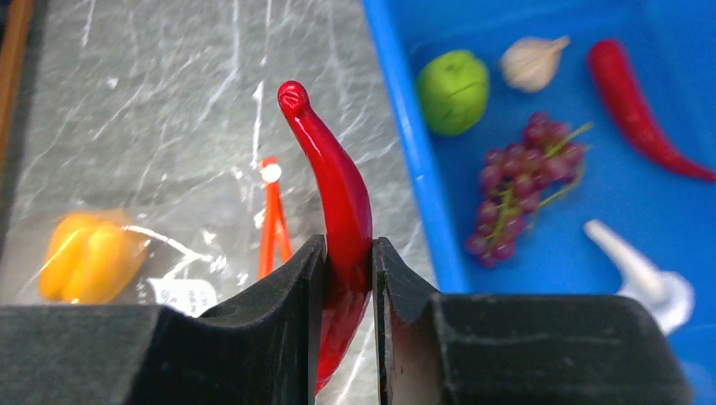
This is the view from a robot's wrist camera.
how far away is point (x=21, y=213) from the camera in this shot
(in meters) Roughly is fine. 0.40 meters
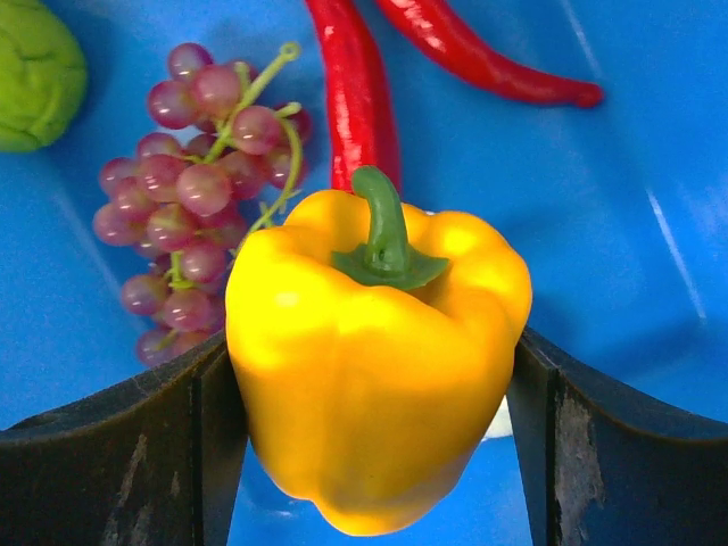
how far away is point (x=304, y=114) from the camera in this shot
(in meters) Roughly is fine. 0.21 meters
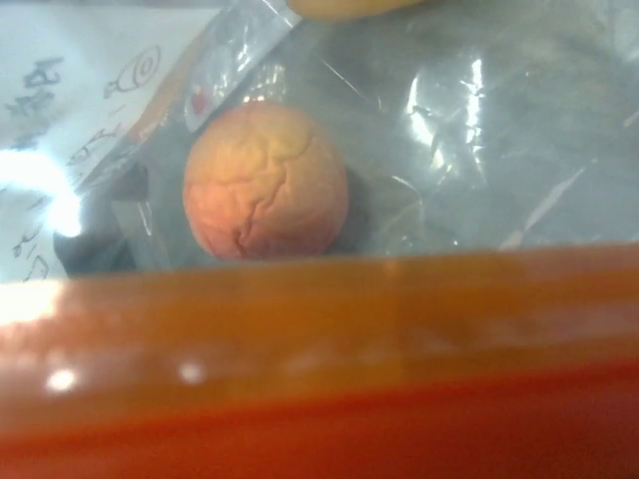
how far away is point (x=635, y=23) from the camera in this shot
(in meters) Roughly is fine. 0.12 meters
